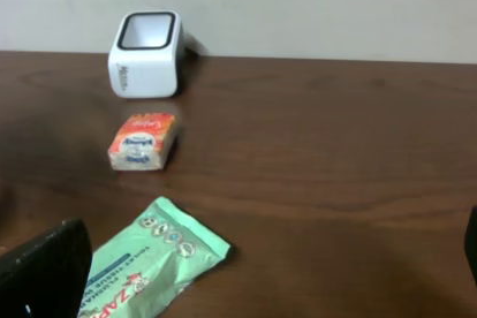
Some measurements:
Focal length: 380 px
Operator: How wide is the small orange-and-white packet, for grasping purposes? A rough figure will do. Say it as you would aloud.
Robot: six centimetres
